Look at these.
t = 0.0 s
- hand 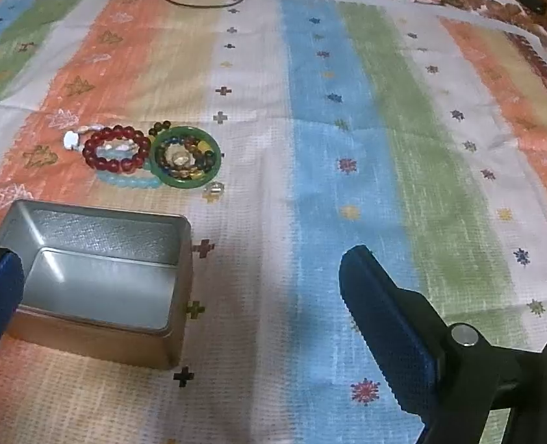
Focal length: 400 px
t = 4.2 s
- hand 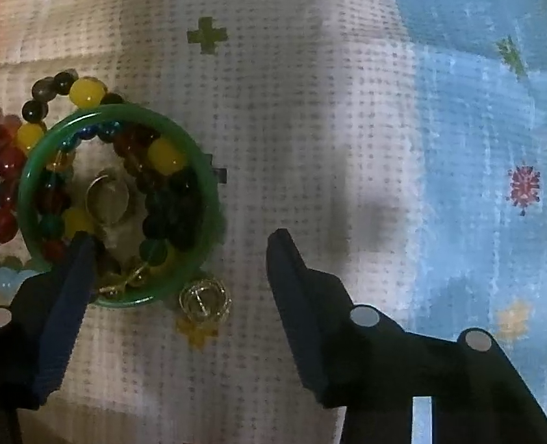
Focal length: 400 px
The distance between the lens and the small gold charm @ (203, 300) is 13.8 cm.
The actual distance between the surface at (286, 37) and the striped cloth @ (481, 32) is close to 9.4 cm.
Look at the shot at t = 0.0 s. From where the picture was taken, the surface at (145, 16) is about 56.4 cm away.
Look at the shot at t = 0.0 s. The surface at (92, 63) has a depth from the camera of 47.3 cm.
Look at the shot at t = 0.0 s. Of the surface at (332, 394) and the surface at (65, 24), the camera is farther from the surface at (65, 24).
